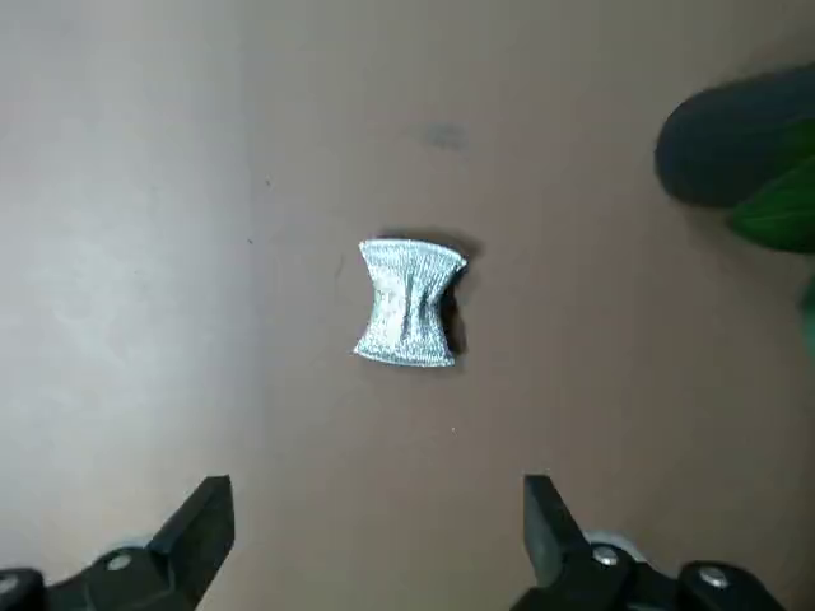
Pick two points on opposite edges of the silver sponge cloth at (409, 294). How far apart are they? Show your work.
Real span ≈ 11.8 cm
Edges: (402, 364), (415, 240)
Span in the image = √((415 - 402)² + (364 - 240)²) = 125 px
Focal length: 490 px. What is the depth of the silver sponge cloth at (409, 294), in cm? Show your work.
Distance from the camera = focal length × real span / span in the image = 490 × 11.8 / 125 = 46.3 cm
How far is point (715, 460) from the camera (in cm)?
50.6
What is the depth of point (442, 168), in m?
0.433
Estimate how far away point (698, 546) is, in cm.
53.7
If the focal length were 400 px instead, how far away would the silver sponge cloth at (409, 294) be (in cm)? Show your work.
Distance from the camera = focal length × real span / span in the image = 400 × 11.8 / 125 = 37.8 cm
